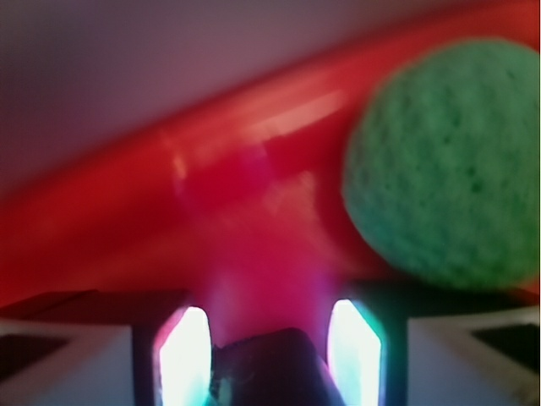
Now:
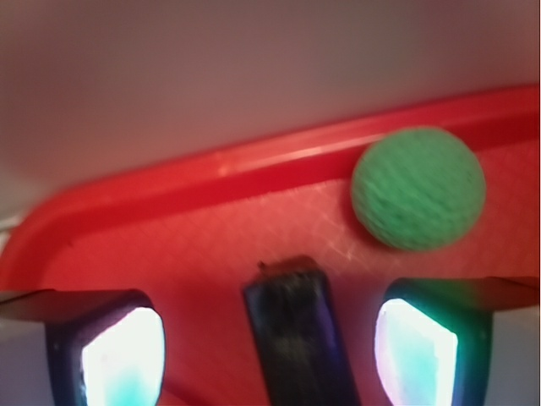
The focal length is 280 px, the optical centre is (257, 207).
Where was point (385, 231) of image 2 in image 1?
moved
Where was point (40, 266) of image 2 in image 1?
out of view
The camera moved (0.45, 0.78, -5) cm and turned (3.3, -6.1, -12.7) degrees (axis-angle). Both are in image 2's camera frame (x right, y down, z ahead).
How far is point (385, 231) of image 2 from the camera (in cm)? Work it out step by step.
In image 1: it moved, so can't triangulate
Depth: about 8.6 cm
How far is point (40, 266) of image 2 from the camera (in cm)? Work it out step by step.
In image 1: out of view, so can't triangulate
Depth: about 13.2 cm
